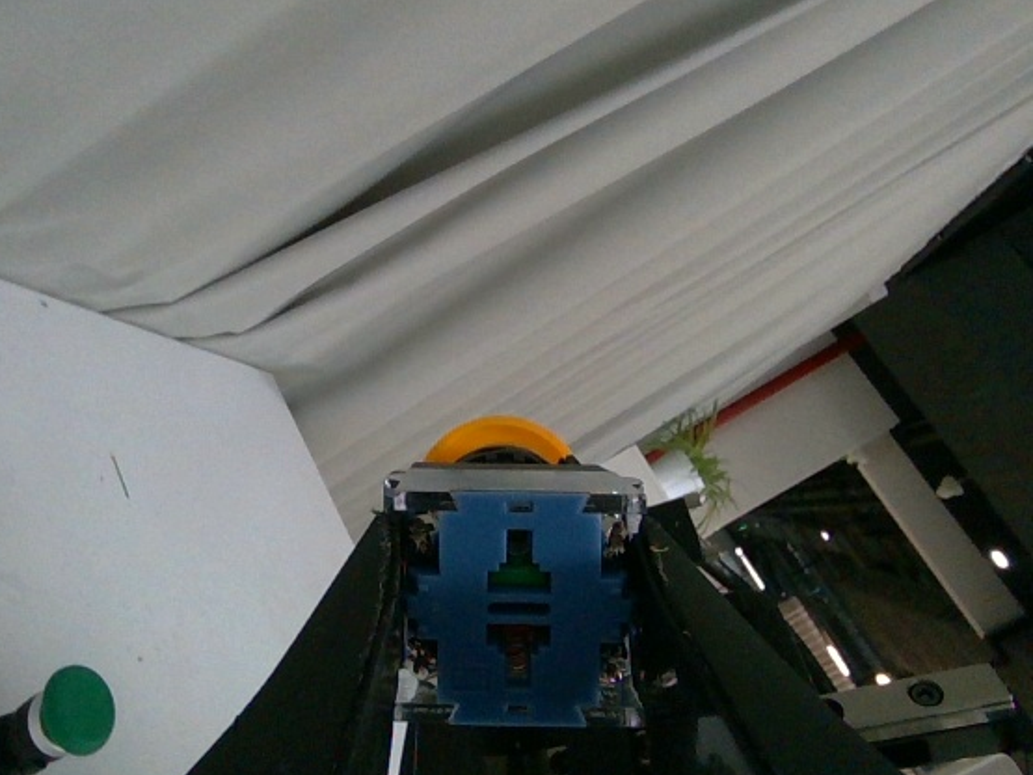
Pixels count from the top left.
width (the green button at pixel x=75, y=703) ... 3.1cm
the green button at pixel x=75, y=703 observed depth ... 31.8cm
